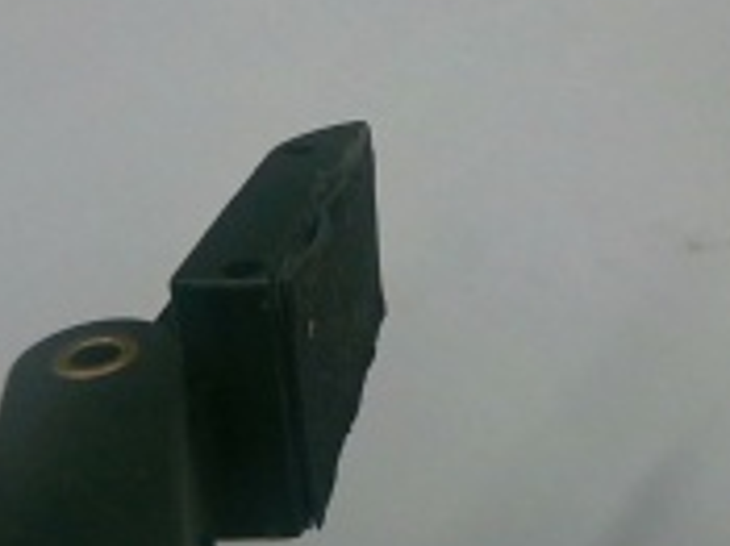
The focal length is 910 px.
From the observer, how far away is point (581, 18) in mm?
241

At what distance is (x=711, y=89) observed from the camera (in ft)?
0.719

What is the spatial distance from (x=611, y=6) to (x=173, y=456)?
0.703 feet

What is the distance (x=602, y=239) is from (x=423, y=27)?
8.7cm

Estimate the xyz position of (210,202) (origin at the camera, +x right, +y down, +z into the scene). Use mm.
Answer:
(-32, -16, 208)

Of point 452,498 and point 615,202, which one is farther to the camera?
point 615,202

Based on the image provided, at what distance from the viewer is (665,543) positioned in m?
0.147

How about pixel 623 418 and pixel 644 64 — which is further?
pixel 644 64

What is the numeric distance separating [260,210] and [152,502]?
34 millimetres

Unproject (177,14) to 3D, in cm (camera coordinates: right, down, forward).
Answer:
(-4.9, -7.0, 25.4)

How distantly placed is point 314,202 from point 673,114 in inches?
5.95

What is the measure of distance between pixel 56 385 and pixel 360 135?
0.045 meters

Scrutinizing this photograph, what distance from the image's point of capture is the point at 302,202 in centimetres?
9.0

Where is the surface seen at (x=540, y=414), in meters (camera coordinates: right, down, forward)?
(0.033, 0.026, 0.166)

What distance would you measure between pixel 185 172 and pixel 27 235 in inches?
1.35

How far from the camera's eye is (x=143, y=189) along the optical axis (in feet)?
0.696

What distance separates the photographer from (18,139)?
226mm

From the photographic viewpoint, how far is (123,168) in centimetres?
21.7

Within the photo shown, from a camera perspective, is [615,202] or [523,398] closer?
[523,398]

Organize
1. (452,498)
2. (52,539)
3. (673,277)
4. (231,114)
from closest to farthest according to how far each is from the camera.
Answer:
(52,539)
(452,498)
(673,277)
(231,114)

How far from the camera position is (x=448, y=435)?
16.5 centimetres

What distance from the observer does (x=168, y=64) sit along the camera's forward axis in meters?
0.240

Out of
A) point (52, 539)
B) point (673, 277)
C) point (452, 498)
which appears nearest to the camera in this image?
point (52, 539)
